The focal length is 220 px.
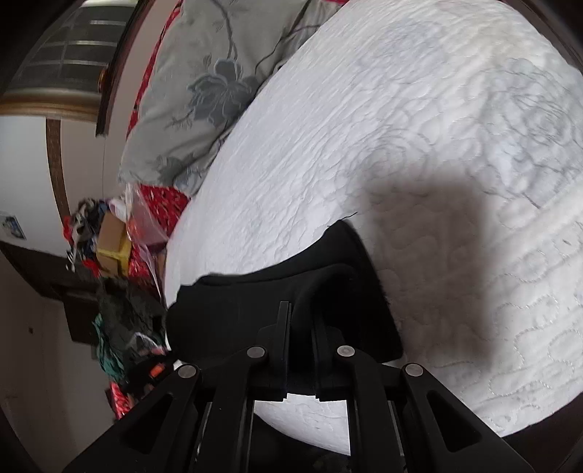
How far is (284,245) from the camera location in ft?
0.71

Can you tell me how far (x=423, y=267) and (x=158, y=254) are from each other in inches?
41.92

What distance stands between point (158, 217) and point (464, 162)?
3.152 feet

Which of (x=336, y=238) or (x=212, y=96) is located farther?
(x=212, y=96)

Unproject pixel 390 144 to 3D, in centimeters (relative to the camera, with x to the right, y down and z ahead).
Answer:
(6.7, -7.6, 13.8)

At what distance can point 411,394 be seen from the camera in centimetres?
5.3

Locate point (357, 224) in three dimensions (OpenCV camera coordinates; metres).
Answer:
(0.043, -0.018, 0.156)

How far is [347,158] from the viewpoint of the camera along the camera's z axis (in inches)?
6.67

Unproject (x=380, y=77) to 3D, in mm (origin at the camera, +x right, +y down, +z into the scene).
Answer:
(74, -154, 146)

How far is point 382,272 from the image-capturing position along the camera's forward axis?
13.7 centimetres

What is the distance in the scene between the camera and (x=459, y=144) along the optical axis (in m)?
0.10

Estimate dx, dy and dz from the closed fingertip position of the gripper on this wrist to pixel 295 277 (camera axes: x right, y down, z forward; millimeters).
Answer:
(-2, -13, 63)

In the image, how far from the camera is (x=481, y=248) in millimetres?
89

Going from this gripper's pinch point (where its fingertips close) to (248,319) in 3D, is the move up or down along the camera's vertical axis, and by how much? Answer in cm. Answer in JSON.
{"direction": "down", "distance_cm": 4.0}

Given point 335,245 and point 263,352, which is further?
point 335,245

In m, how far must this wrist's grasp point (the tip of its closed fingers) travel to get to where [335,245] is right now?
0.06

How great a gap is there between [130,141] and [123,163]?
79mm

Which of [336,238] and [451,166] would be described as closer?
[451,166]

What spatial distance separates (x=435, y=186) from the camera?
0.11 meters

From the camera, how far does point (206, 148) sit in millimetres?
502

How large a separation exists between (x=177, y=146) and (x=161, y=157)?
0.06 metres

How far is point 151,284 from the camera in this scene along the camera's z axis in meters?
0.99

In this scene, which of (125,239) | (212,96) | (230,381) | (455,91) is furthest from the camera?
(125,239)

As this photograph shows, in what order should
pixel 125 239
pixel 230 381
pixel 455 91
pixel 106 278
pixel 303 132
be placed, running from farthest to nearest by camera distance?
pixel 125 239 > pixel 106 278 > pixel 303 132 > pixel 455 91 > pixel 230 381

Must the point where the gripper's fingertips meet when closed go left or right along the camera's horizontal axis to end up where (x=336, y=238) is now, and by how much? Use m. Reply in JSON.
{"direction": "right", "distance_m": 0.028}

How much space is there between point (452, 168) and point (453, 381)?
124 millimetres

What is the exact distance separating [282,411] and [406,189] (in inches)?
10.03
